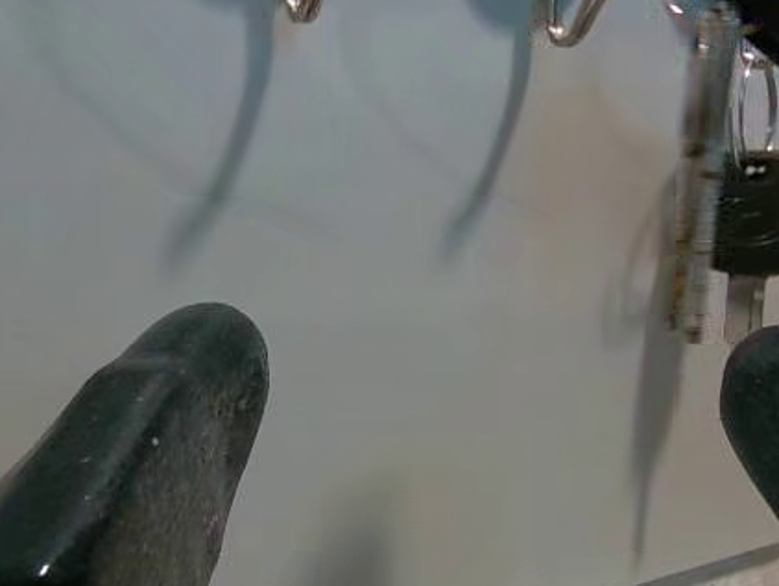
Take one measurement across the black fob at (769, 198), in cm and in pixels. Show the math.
Physical span ≈ 3.5 cm
Endpoints: (761, 277), (775, 151)
Span in pixels = √((775 - 761)² + (277 - 151)²) = 127 px
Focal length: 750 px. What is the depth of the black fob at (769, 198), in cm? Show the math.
Distance = focal length × physical span / span in pixels = 750 × 3.5 / 127 = 20.7 cm
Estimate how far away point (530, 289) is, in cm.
18.1
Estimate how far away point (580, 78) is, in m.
0.174
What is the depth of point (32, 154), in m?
0.129
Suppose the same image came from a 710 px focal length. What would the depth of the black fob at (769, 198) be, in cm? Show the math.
Distance = focal length × physical span / span in pixels = 710 × 3.5 / 127 = 19.6 cm
